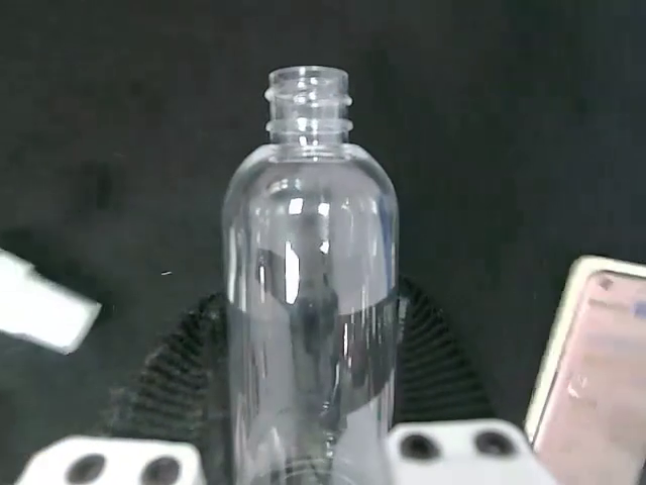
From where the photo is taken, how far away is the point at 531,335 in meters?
0.20

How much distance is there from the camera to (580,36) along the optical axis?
0.618 feet

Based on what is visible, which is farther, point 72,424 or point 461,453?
point 72,424

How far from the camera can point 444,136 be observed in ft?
0.59

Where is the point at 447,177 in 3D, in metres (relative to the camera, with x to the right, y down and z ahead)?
(0.047, -0.026, 0.184)

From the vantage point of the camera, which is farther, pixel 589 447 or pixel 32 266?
pixel 589 447

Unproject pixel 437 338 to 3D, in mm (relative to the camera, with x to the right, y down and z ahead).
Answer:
(25, 23, 108)

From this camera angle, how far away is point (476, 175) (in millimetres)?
187

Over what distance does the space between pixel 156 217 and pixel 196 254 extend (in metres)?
0.02

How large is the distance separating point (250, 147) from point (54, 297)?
0.273 ft

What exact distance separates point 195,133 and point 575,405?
0.21 metres

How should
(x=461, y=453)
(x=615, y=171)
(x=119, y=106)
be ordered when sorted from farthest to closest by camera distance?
(x=615, y=171), (x=119, y=106), (x=461, y=453)

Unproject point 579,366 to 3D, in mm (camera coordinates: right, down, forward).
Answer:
(117, 58, 215)

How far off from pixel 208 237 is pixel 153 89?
53 mm

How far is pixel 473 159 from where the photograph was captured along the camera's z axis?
0.609ft

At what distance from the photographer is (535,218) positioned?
19.6cm

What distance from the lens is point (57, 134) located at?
0.489 ft

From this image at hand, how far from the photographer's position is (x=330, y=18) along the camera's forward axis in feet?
0.54

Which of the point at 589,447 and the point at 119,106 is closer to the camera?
the point at 119,106

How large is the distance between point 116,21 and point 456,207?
140 mm

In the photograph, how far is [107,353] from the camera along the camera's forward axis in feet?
0.53

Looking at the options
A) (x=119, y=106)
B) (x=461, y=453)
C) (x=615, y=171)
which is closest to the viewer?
(x=461, y=453)

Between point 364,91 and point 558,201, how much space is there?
0.10 meters
